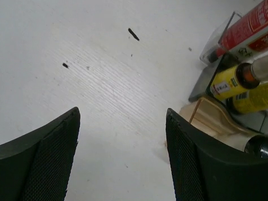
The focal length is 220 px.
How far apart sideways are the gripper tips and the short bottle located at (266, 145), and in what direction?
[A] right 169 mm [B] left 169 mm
A
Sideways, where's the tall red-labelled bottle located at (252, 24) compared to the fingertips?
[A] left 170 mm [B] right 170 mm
B
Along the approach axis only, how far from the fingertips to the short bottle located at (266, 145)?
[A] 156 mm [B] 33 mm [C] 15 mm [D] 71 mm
B
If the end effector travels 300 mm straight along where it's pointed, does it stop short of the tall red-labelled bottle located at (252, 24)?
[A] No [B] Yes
A
